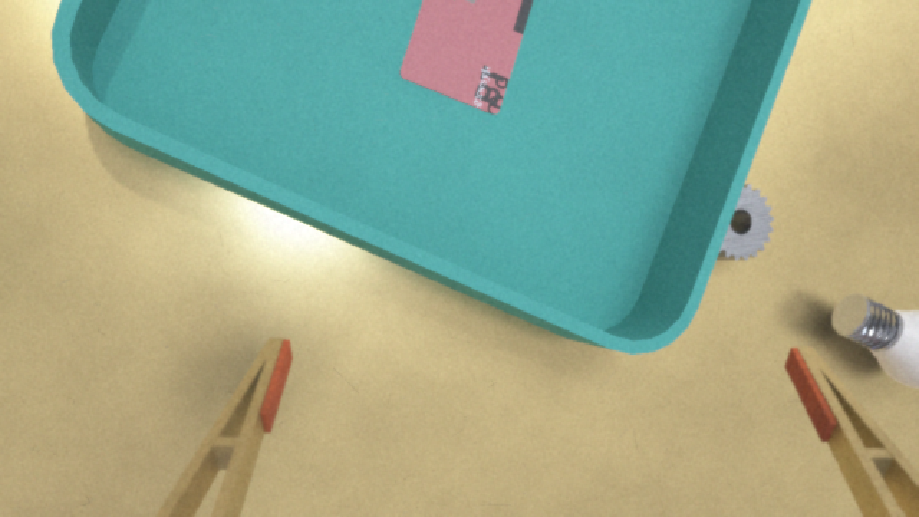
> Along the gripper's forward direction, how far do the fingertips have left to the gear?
It's 257 mm.
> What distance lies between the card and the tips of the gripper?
283 mm away.
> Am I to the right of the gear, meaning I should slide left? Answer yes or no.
No.
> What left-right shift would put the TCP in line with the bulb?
Close to 217 mm to the right.
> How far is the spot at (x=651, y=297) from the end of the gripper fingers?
Estimated at 286 mm.
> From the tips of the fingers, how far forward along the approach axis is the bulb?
Close to 233 mm.
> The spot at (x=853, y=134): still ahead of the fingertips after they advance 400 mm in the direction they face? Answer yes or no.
No.
